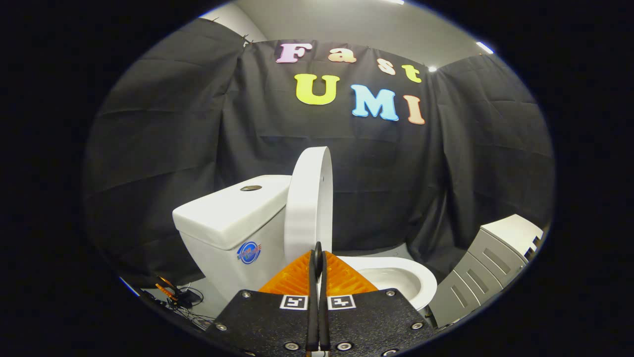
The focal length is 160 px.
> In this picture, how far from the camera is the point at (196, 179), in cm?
76.2 cm
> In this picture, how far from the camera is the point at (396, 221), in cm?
109.9 cm
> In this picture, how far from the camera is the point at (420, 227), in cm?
106.8 cm
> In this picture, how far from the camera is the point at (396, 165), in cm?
105.2 cm
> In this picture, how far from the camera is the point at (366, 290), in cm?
8.0 cm
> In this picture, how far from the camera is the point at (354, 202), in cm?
104.4 cm
